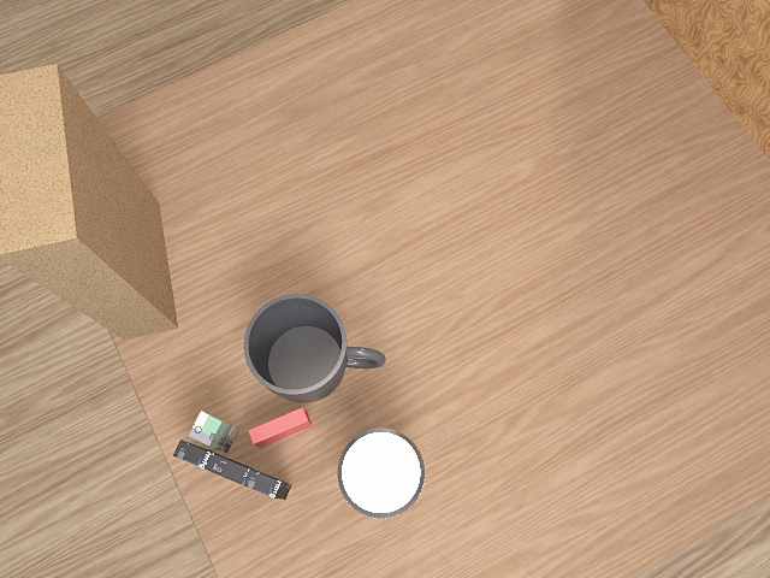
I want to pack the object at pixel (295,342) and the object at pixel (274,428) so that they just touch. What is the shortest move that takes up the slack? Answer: 0.2 inches
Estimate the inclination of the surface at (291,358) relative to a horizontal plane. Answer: 0°
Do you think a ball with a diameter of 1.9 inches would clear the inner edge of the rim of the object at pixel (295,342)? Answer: Yes
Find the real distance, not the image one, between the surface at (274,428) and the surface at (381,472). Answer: 5.2 inches
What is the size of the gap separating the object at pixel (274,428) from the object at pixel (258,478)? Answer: 0.8 inches
